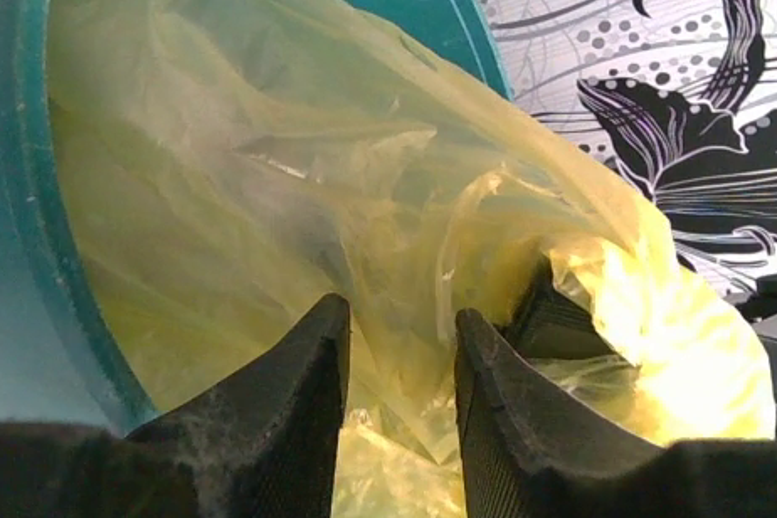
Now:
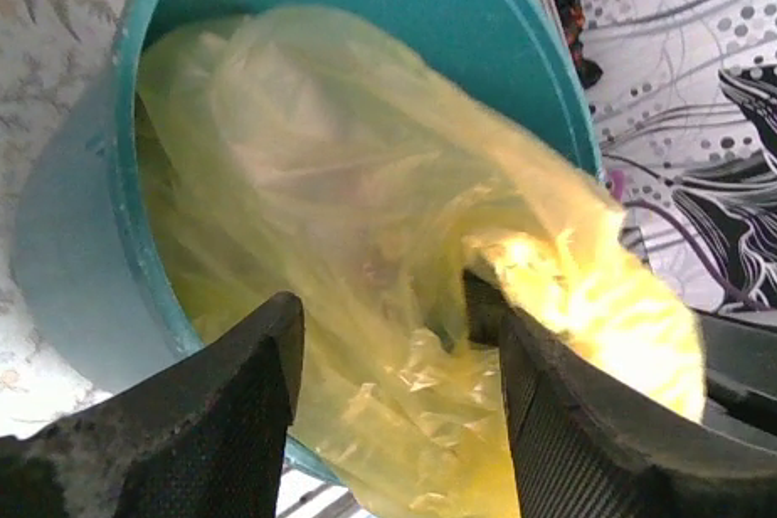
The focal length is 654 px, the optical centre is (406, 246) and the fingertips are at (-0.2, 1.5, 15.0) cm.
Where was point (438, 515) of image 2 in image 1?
out of view
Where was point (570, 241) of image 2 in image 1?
[647, 251]
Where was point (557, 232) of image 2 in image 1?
[634, 241]
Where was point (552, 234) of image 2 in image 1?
[629, 242]
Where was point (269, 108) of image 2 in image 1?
[224, 60]
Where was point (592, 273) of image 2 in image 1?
[667, 287]
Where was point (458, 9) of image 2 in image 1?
out of view
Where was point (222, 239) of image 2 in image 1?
[147, 243]
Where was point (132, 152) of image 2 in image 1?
[43, 122]
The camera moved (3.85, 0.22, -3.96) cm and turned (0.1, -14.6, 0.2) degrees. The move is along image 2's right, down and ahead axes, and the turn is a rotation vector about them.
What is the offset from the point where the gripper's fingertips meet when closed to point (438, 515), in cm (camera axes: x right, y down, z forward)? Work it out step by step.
In image 1: out of view, so can't triangulate
Depth by eye: about 17.2 cm
Right of the camera = (x - centre x) * depth / focal length = (438 - 406) * 17.2 / 654 = 0.8 cm
Down from the camera = (y - centre y) * depth / focal length = (515 - 246) * 17.2 / 654 = 7.1 cm
Offset = (right, down, depth) - fingertips = (0.8, 7.1, 17.2) - (-0.2, 1.5, 15.0) = (1.0, 5.6, 2.2) cm
Would the fingertips close on that exact spot? no
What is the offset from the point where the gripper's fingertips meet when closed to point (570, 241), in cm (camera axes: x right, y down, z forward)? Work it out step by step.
In image 1: (647, 251)
Lens distortion: small
With the camera's turn undone = (647, 251) rotated by (-0.1, 14.6, -0.2) degrees = (861, 252)
Shift in x = 861 - 570 = 291 px
Pixels from centre = 861 - 406 = 455 px
Depth = (focal length * move right - pixels from centre * move ahead) / shift = (654 * 3.85 - 455 * (-3.96)) / 291 = (2517.9 - (-1801.8)) / 291 = 4319.7 / 291 = 14.8 cm
Right of the camera = (x - centre x) * depth / focal length = (570 - 406) * 14.8 / 654 = 3.7 cm
Down from the camera = (y - centre y) * depth / focal length = (241 - 246) * 14.8 / 654 = -0.1 cm
Offset = (right, down, depth) - fingertips = (3.7, -0.1, 14.8) - (-0.2, 1.5, 15.0) = (3.9, -1.6, -0.2) cm
Would the fingertips close on that exact spot? maybe
